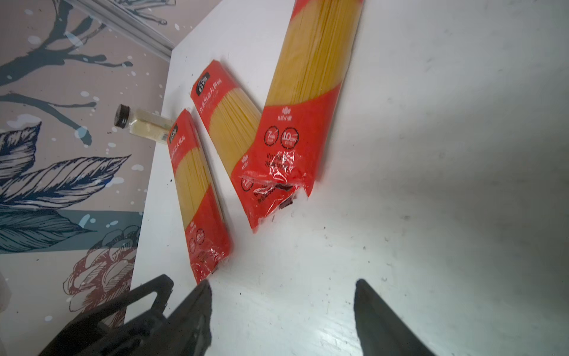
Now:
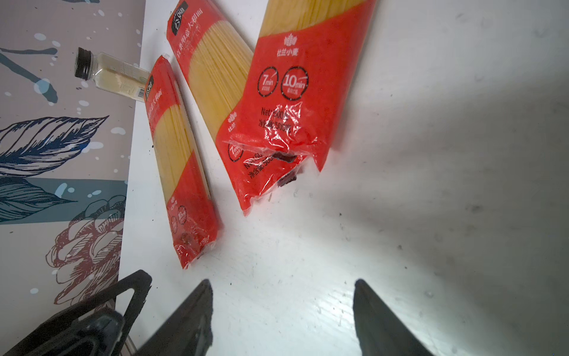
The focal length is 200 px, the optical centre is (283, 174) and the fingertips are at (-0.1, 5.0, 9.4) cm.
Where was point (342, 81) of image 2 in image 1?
[320, 137]
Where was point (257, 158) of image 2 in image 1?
[263, 188]
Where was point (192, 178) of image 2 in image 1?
[209, 206]
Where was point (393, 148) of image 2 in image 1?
[356, 179]
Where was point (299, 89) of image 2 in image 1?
[293, 142]
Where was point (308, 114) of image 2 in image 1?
[299, 158]
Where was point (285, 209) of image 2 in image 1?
[284, 226]
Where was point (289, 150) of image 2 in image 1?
[287, 182]
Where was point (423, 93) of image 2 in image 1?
[372, 145]
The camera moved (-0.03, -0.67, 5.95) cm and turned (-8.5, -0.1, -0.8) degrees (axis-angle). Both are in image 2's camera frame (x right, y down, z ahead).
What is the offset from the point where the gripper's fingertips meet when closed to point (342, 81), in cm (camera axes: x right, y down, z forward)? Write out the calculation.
Same point in image 1: (320, 137)
Lens distortion: small, but non-square pixels can throw off triangulation
Depth by eye ≈ 12.5 cm
Right of the camera ≈ 3.6 cm
Down from the camera ≈ -5.4 cm
From the fingertips = (right, down, depth) − fingertips = (3.6, -5.4, 12.5) − (-0.1, 5.0, 9.4) = (3.7, -10.4, 3.1) cm
Between the fingers? no
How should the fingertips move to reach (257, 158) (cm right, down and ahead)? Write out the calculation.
Same point in image 1: (263, 188)
Lens distortion: small
Without the rotation = (263, 188) rotated by (8.5, 0.1, 0.8) degrees = (263, 158)
Parallax in x = 263 − 257 = 6 px, too small to triangulate
Depth by eye ≈ 16.6 cm
Right of the camera = (x − centre x) × depth / focal length = (257 − 283) × 16.6 / 200 = -2.2 cm
Down from the camera = (y − centre y) × depth / focal length = (158 − 174) × 16.6 / 200 = -1.3 cm
From the fingertips = (right, down, depth) − fingertips = (-2.2, -1.3, 16.6) − (-0.1, 5.0, 9.4) = (-2.1, -6.3, 7.2) cm
Between the fingers? no
